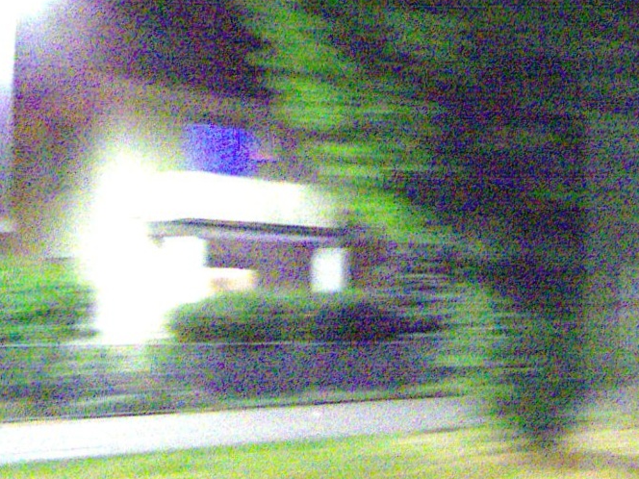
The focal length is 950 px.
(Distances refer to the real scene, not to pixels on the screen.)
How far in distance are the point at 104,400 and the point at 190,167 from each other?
5.17m

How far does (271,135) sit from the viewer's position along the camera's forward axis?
21695mm

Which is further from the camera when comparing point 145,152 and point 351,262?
point 351,262

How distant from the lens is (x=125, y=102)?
65.5 feet

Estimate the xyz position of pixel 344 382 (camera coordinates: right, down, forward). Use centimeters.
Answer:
(48, 258, 1795)

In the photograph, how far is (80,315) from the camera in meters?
16.8

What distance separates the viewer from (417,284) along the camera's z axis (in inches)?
783

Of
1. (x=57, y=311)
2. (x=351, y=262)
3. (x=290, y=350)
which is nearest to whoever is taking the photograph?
(x=57, y=311)

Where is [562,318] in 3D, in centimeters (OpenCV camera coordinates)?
(235, 73, 898)

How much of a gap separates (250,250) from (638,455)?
45.2 ft

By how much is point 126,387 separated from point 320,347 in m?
4.21

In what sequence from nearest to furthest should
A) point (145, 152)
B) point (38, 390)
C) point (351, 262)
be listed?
point (38, 390) → point (145, 152) → point (351, 262)

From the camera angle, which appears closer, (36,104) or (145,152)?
(145,152)

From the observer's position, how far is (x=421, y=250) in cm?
2005

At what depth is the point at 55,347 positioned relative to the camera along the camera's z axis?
602 inches

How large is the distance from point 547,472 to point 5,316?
36.4 feet

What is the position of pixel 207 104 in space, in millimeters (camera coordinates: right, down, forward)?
(-2217, -2670, 20940)

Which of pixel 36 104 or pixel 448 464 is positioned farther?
pixel 36 104

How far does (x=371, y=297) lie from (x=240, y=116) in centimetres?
506

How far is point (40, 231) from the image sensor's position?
22575mm

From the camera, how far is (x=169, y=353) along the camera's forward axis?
17132mm

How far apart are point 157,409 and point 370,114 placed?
6.67 m

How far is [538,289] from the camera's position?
9.05m
